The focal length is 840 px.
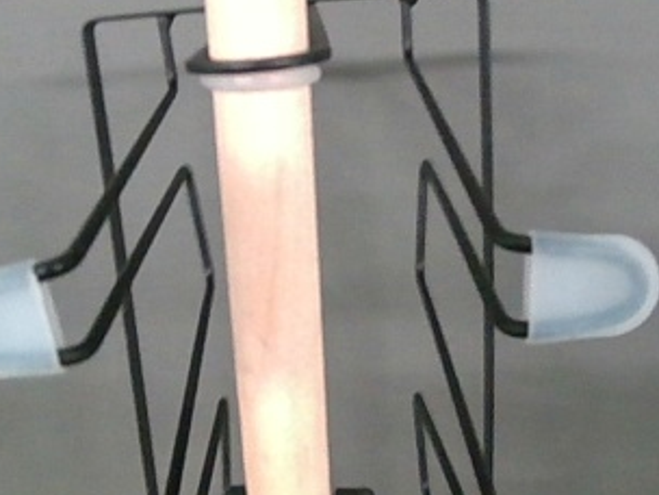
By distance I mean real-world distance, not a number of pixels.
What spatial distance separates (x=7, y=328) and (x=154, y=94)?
0.250 meters

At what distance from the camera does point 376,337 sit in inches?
15.87

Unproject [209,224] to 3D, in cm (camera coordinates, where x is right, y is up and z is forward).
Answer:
(-5.6, 1.0, 39.4)

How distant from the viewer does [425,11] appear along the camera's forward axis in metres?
0.370

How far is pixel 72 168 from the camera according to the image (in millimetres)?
389

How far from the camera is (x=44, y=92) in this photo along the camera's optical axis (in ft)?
1.253

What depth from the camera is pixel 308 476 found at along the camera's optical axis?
136 mm

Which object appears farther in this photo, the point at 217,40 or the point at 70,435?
the point at 70,435

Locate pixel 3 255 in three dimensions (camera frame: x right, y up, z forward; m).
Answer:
(-0.153, -0.004, 0.399)

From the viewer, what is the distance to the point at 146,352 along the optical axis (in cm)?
40.8

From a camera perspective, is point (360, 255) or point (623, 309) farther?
point (360, 255)

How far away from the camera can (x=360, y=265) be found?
15.59 inches

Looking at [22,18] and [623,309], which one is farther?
[22,18]

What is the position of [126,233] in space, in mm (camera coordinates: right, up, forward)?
(-94, 6, 395)

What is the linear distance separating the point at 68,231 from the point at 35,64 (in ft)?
0.251

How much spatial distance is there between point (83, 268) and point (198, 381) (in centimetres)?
7.7

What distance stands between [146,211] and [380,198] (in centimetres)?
10.9

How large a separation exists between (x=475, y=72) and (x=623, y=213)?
0.095 m

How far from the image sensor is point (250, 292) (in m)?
0.127

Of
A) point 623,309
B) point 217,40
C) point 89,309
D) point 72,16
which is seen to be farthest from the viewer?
point 89,309

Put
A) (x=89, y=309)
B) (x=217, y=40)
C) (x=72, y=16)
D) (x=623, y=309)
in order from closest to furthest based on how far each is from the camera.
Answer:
(x=217, y=40), (x=623, y=309), (x=72, y=16), (x=89, y=309)

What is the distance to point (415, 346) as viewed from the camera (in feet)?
1.325
